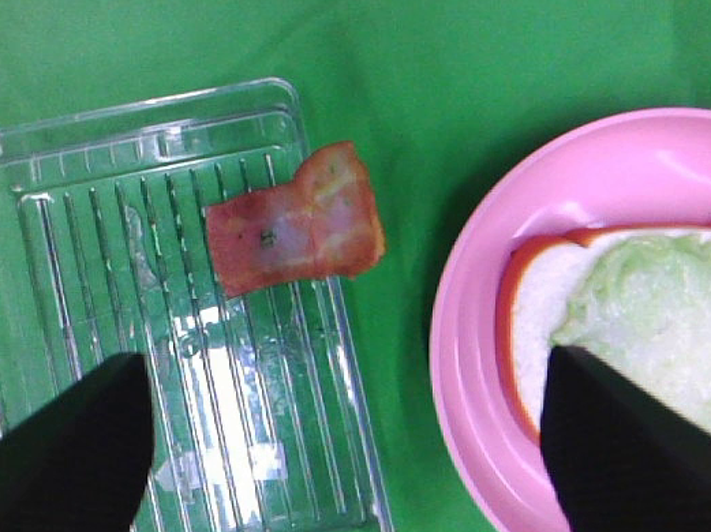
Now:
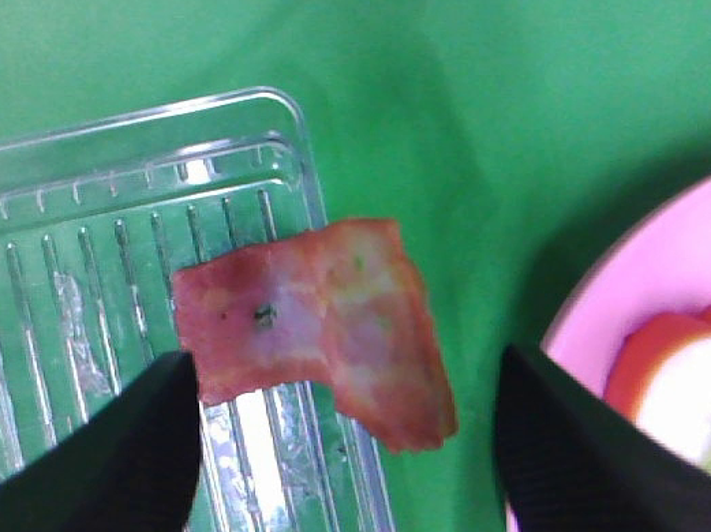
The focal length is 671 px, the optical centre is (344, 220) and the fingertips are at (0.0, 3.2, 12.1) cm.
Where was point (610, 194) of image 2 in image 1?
[501, 154]
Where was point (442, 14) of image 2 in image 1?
[388, 38]
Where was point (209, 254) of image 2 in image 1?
[230, 196]
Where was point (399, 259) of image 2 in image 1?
[354, 160]
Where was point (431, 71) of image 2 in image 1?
[380, 75]
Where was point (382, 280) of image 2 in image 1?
[345, 175]
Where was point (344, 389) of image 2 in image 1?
[323, 259]
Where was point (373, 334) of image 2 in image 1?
[340, 211]
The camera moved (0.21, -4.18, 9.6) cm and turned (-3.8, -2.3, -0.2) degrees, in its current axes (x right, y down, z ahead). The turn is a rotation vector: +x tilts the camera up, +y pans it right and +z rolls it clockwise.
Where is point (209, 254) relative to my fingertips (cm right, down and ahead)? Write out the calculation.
Match in image 1: (230, 196)
Lens distortion: small
Without the rotation = (230, 196) rotated by (3.8, 2.3, 0.2) degrees = (257, 151)
Shift in y = 151 - 254 = -103 px
Pixels from centre = 151 - 220 = -69 px
Depth = (focal length * move down - pixels from centre * move ahead) / shift = (671 * (-4.18) - (-69) * 9.6) / (-103) = (-2804.78 - (-662.4)) / (-103) = -2142.38 / (-103) = 20.8 cm
Right of the camera = (x - centre x) * depth / focal length = (209 - 344) * 20.8 / 671 = -4.2 cm
Down from the camera = (y - centre y) * depth / focal length = (254 - 220) * 20.8 / 671 = 1.1 cm
Offset = (right, down, depth) - fingertips = (-4.2, 1.1, 20.8) - (0.0, 3.2, 12.1) = (-4.2, -2.1, 8.7) cm
Is that point where the fingertips would close? no
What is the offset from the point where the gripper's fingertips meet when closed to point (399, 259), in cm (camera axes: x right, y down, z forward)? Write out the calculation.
Match in image 1: (354, 160)
Lens distortion: small
Without the rotation = (354, 160) rotated by (3.8, 2.3, 0.2) degrees = (381, 115)
Shift in y = 115 - 259 = -144 px
Pixels from centre = 115 - 220 = -105 px
Depth = (focal length * move down - pixels from centre * move ahead) / shift = (671 * (-4.18) - (-105) * 9.6) / (-144) = (-2804.78 - (-1008)) / (-144) = -1796.78 / (-144) = 12.5 cm
Right of the camera = (x - centre x) * depth / focal length = (399 - 344) * 12.5 / 671 = 1.0 cm
Down from the camera = (y - centre y) * depth / focal length = (259 - 220) * 12.5 / 671 = 0.7 cm
Offset = (right, down, depth) - fingertips = (1.0, 0.7, 12.5) - (0.0, 3.2, 12.1) = (1.0, -2.5, 0.4) cm
Is that point where the fingertips would close? no
